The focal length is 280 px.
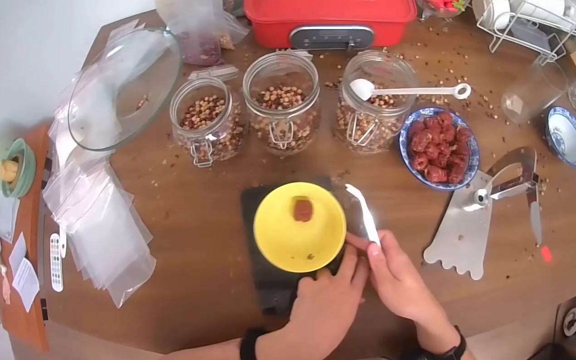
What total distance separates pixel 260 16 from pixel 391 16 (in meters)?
0.237

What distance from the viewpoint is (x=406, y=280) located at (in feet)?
0.981

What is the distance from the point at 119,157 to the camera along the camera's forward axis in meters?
0.486

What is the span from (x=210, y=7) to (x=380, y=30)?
1.001ft

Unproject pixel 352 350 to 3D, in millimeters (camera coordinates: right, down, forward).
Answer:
(100, 291, 400)

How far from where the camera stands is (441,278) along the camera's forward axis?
0.382m

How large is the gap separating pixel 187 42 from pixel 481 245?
0.666 metres

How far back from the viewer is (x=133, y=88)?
0.521m

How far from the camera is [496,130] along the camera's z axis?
0.438 meters

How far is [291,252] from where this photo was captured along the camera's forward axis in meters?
0.392

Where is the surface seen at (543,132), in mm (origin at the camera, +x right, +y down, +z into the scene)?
(562, -111, 418)

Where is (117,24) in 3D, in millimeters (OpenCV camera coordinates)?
(-536, -463, 630)

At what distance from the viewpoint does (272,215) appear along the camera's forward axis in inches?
15.68

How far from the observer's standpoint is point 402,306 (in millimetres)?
290

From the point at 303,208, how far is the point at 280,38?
1.003ft

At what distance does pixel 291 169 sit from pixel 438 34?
1.541 feet

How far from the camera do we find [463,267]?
0.377 meters
